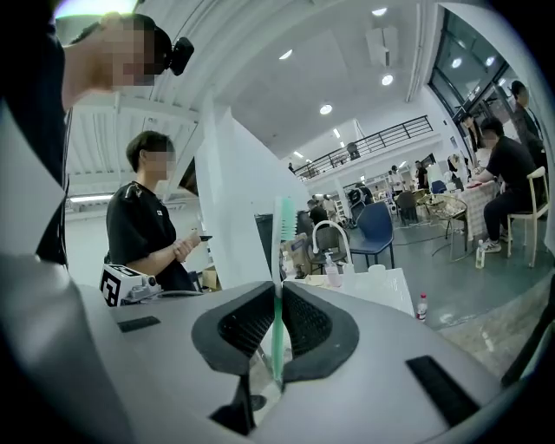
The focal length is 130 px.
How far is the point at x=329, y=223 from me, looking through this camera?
62.6 cm
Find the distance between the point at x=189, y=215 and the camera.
375.2 cm
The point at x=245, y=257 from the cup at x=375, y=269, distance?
84.5 cm
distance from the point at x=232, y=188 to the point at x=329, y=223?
78.4 cm
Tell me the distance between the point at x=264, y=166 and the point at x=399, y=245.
314.6 cm
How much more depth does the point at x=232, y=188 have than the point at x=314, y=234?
28.0 cm
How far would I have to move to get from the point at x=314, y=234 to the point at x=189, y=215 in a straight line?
431.8 cm
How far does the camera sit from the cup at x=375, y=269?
51.9 cm
